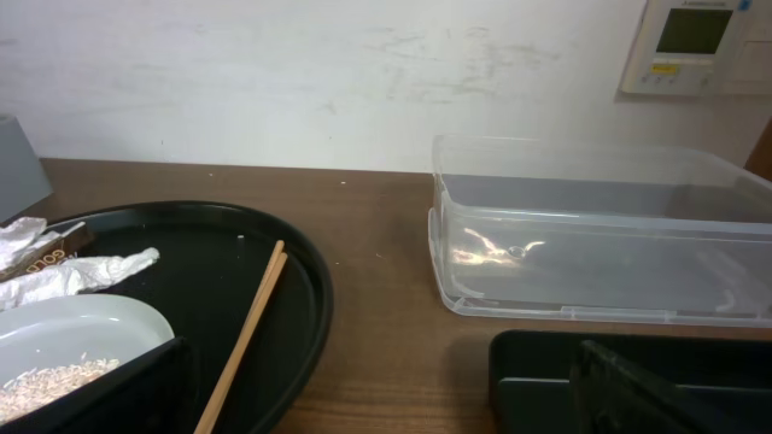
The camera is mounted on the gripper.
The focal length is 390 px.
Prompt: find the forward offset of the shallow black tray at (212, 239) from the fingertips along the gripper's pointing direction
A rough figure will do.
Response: About 31 centimeters, forward only.

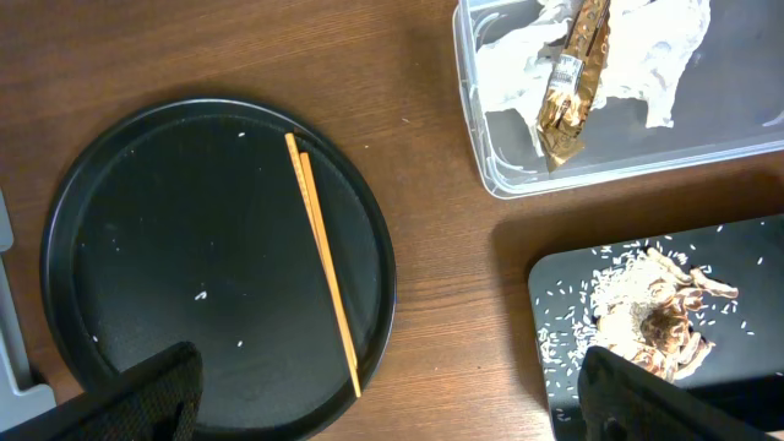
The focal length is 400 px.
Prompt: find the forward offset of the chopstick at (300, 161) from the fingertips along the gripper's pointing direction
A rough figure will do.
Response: About 30 centimeters, forward only.

